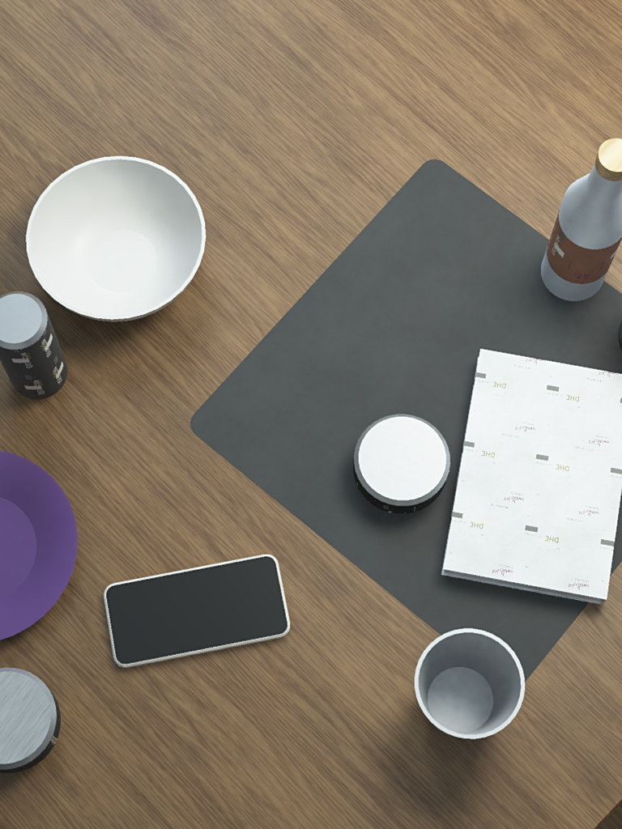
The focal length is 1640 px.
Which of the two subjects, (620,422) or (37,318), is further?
(620,422)

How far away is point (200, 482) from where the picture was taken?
147.7cm

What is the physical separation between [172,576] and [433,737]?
10.44 inches

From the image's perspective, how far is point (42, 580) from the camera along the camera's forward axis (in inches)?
56.52

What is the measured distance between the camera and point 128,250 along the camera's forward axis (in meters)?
1.547

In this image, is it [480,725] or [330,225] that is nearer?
[480,725]

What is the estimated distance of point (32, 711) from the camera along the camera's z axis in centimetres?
137.5

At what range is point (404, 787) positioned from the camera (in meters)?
1.390

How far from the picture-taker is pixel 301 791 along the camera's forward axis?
1388 millimetres

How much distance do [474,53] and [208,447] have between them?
1.580 feet

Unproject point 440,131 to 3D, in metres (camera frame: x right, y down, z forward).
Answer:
(0.125, -0.274, 1.593)

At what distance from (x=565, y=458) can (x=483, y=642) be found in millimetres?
200

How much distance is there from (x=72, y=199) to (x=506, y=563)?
1.717ft

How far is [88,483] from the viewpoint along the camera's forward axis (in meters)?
1.476

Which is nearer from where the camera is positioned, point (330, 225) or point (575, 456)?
point (575, 456)

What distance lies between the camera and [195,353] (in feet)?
4.978

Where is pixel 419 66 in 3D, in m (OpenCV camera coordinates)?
(0.107, -0.342, 1.617)
